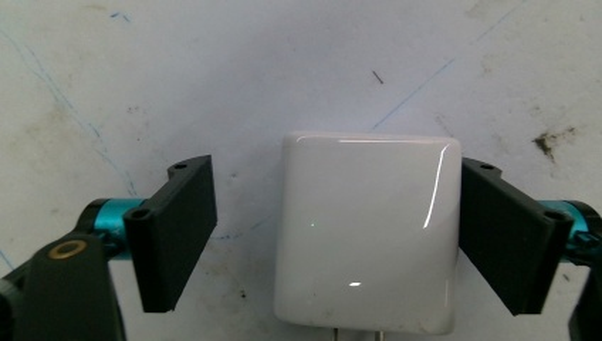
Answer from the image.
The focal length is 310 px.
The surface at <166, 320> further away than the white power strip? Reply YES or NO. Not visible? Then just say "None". None
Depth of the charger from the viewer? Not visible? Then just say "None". Approximately 77 millimetres
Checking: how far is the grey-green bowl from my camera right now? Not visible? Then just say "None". None
